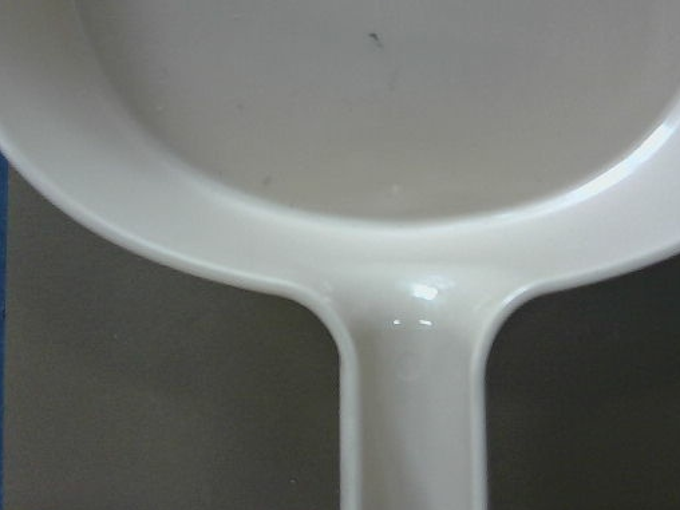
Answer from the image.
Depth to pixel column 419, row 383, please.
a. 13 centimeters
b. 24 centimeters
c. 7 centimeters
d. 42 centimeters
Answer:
a. 13 centimeters
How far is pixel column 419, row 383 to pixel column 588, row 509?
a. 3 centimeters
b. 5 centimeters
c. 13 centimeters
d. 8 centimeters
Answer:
c. 13 centimeters
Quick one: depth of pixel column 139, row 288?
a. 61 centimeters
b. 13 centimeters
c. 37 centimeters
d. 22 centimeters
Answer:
d. 22 centimeters
